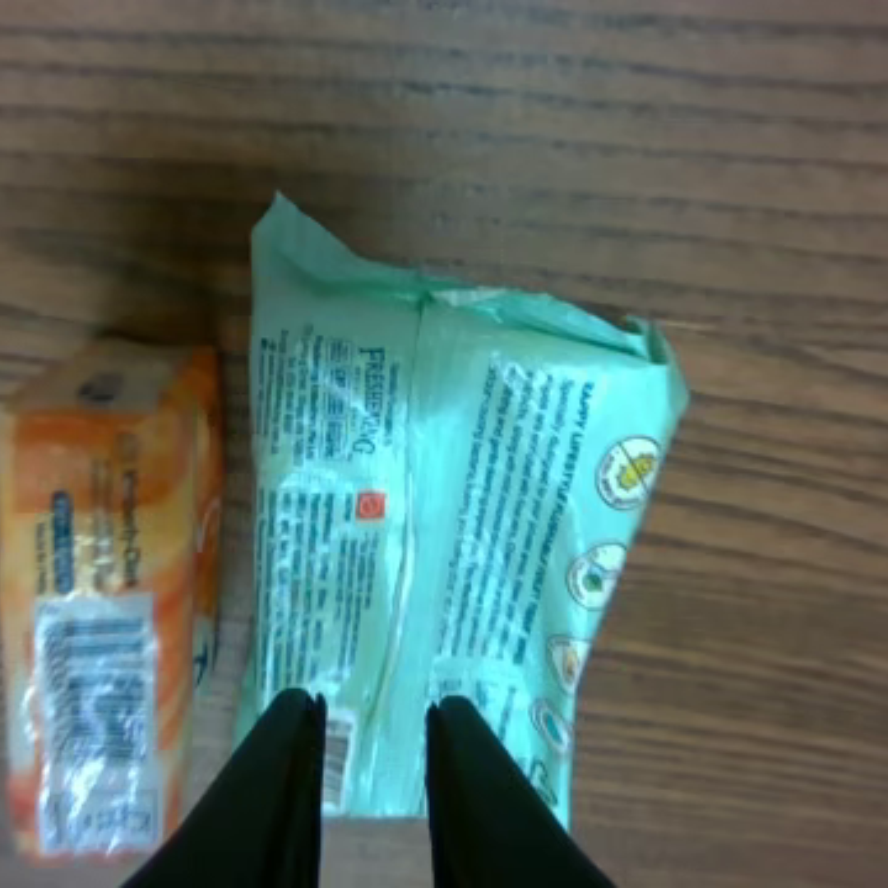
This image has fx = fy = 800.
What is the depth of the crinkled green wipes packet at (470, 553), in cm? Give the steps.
Actual size ≈ 6.4 cm
Opposite edges: (257, 492), (610, 593)
Size in pixels = √((610 - 257)² + (593 - 492)²) = 367 px
Depth = focal length × actual size / size in pixels = 800 × 6.4 / 367 = 14.0 cm
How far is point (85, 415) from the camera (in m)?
0.10
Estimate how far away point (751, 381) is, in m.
0.16
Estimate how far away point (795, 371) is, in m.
0.16
